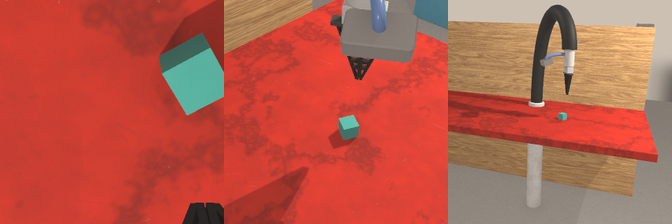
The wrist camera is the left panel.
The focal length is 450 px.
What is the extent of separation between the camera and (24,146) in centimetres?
29.0

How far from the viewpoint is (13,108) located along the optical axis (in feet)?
0.914

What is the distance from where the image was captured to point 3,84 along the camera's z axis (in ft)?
0.893

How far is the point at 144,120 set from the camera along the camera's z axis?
27.9 centimetres
